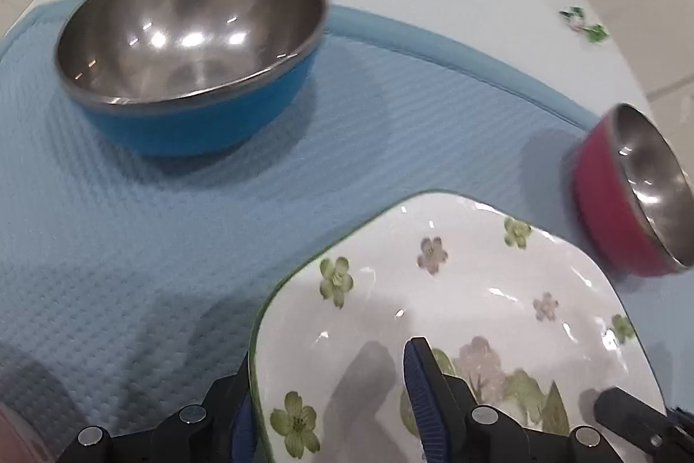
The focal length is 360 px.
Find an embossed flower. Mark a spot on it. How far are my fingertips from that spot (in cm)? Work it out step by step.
Where the fingertips would meet: at (336, 348), depth ≈ 13.1 cm
Embossed flower: at (433, 254), depth ≈ 13.4 cm
Forward = object depth - fingertip depth = 13.4 - 13.1 = 0.3 cm
Right of the fingertips ≈ 3.7 cm
Down from the fingertips ≈ -3.5 cm
Distance = √(forward² + right² + down²) = √(0.3² + 3.7² + (-3.5)²) = 5.1 cm
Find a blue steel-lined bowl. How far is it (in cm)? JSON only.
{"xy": [217, 65], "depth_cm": 14.6}
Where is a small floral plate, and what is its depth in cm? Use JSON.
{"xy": [517, 314], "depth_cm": 13.9}
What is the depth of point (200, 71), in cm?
14.5
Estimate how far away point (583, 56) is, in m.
0.290
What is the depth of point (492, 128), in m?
0.194
